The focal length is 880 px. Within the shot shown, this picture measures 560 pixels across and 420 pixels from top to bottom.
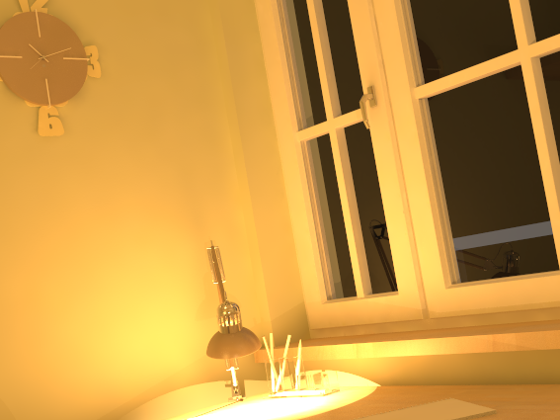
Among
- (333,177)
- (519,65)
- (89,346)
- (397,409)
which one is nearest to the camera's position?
(397,409)

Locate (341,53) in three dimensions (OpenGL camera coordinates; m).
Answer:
(0.18, 0.47, -2.63)

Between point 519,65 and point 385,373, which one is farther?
point 385,373

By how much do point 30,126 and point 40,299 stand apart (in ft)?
1.58

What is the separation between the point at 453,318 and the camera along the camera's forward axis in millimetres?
2352

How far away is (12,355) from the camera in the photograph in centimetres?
231

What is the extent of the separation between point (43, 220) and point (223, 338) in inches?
25.1

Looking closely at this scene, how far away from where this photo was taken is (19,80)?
2419 millimetres

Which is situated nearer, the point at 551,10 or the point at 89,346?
the point at 551,10

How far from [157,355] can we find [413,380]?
0.76 meters

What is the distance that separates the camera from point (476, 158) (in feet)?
7.40

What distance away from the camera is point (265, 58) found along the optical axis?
2.91m

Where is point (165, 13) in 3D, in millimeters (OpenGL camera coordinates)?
(-360, 619, -2770)

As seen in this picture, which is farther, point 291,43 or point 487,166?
point 291,43

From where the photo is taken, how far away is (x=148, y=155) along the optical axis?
2650 mm

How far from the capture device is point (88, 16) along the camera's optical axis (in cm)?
260

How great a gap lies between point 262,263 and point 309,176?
31 centimetres

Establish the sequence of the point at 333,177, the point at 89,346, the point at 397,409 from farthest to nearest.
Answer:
the point at 333,177 > the point at 89,346 > the point at 397,409

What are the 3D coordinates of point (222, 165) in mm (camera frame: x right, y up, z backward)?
(-183, 142, -2806)

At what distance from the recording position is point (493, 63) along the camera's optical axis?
2.17 meters

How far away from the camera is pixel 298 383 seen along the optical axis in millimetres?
2423

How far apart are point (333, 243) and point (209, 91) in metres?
0.63

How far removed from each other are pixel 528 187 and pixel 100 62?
1290 millimetres
